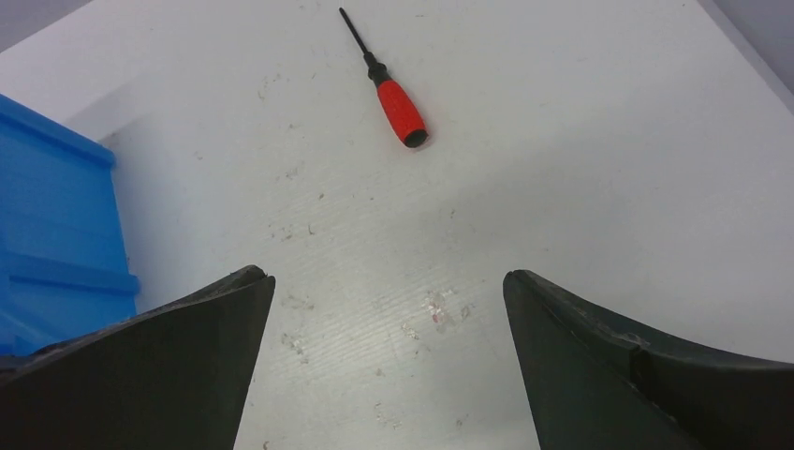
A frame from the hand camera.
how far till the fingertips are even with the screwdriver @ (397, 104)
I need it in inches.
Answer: roughly 7.2 in
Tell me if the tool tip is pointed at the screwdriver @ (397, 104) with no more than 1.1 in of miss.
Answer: no
